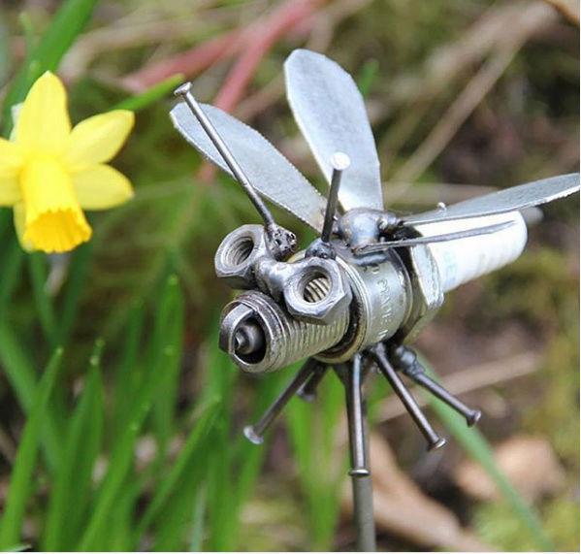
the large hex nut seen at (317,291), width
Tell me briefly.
Just about 1.3 centimeters.

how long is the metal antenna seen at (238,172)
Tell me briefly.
I'd guess 3.9 centimeters.

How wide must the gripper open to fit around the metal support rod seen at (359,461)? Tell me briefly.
My estimate is 0.4 centimeters.

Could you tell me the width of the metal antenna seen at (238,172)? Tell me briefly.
About 0.2 centimeters, judging by the image.

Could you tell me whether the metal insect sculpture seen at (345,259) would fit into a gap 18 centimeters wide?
Yes.

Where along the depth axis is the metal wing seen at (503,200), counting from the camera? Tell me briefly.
I'd estimate 27.3 centimeters.

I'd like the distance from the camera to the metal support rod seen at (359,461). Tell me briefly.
Its depth is about 28.4 centimeters.

